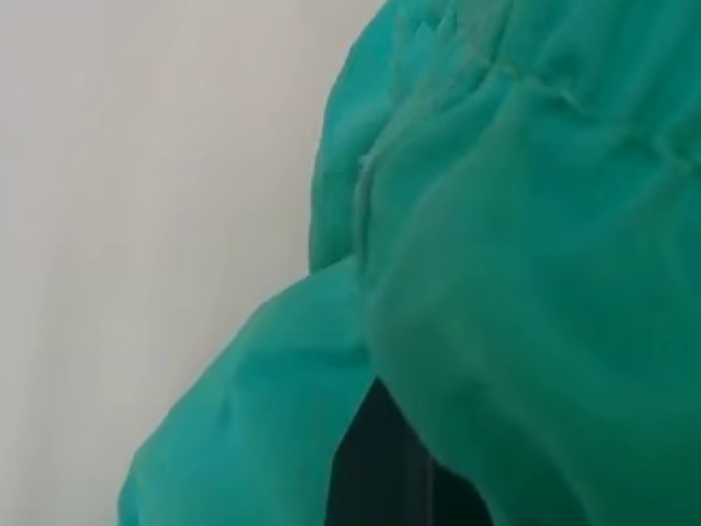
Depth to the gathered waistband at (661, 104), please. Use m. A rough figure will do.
Around 0.06 metres.
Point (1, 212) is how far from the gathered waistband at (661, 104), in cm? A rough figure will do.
Around 22 centimetres.
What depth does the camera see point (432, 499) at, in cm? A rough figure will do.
Around 6 centimetres.
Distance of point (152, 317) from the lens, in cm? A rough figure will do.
Around 21 centimetres.
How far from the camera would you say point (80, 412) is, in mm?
Around 205 millimetres.
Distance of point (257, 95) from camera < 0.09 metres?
No.
